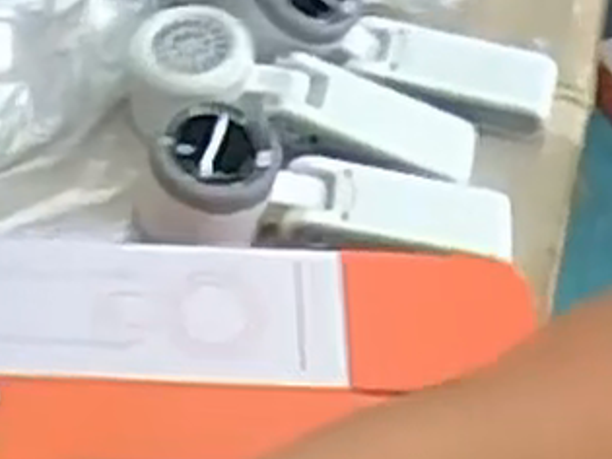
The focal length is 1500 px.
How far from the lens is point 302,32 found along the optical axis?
70.8 centimetres

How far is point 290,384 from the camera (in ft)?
1.844

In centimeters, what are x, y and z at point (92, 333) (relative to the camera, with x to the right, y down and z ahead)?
(-8.0, 3.9, 55.9)

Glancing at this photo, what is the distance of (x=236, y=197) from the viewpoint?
0.649 metres

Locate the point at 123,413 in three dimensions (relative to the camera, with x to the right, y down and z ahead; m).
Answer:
(-0.066, 0.067, 0.544)

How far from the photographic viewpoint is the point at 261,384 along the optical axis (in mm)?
558

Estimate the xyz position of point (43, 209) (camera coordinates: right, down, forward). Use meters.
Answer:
(-0.119, -0.009, 0.676)

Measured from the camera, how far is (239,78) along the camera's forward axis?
68.8 centimetres

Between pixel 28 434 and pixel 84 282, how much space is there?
0.214ft

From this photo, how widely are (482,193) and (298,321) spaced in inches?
6.15

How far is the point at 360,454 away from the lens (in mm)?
329

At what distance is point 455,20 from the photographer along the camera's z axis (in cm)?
75.4

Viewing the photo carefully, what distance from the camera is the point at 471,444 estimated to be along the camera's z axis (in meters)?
0.335

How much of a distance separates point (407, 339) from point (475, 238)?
84mm

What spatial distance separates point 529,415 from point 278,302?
0.791 feet

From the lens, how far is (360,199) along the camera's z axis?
680mm
